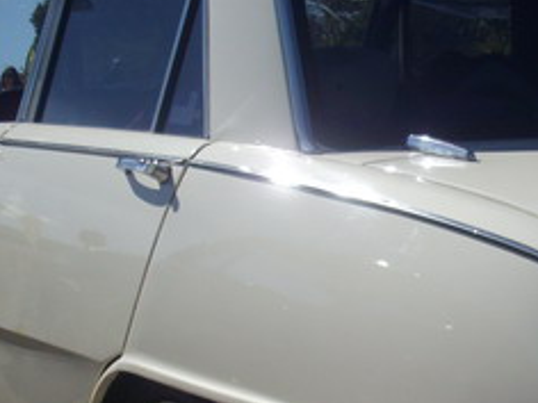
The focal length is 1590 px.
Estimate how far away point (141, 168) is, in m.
2.373
